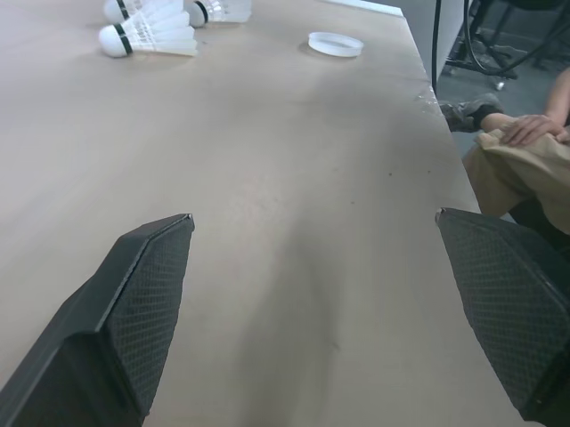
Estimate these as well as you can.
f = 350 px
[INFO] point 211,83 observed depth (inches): 11.5
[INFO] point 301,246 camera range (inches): 6.4
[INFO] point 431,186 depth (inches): 8.7
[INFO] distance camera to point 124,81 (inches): 10.5
